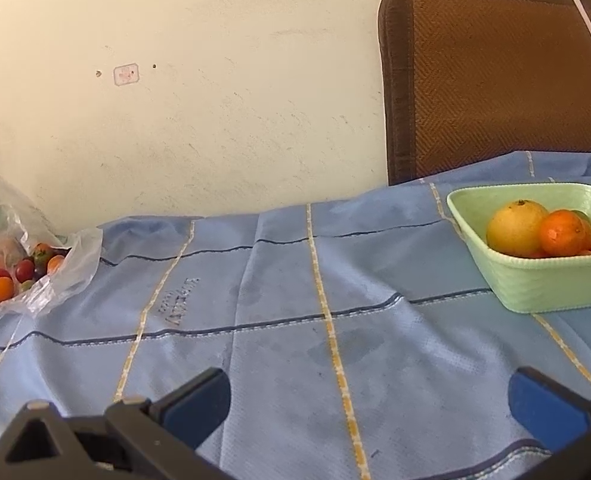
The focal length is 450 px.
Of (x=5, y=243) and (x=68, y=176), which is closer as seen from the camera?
(x=5, y=243)

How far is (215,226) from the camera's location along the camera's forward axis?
56.0cm

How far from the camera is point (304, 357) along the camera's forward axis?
29.4 cm

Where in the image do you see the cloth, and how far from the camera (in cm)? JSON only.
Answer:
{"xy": [305, 288], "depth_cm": 38.0}

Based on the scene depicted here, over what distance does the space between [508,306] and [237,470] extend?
0.733 feet

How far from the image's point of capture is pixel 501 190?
16.04 inches

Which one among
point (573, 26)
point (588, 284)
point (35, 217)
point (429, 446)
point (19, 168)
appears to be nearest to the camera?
point (429, 446)

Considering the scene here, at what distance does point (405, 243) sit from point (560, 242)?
0.166m

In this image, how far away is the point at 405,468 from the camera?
19.6cm

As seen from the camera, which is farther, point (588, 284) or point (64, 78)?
point (64, 78)

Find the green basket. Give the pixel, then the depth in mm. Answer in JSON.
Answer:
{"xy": [574, 285], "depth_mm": 267}

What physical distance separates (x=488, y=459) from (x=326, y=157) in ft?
1.436

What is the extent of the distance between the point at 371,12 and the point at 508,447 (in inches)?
19.25

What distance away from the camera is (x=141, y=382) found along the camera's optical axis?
0.954ft

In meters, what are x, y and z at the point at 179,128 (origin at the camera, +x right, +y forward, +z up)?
(-0.151, 0.543, 0.141)

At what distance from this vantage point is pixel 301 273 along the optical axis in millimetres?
408

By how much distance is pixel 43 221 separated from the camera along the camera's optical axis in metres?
0.426

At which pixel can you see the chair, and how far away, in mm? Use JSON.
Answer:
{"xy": [502, 74], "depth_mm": 499}

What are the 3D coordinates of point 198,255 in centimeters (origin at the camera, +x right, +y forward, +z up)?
(-10.8, 48.9, -1.7)

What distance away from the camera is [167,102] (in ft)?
1.734
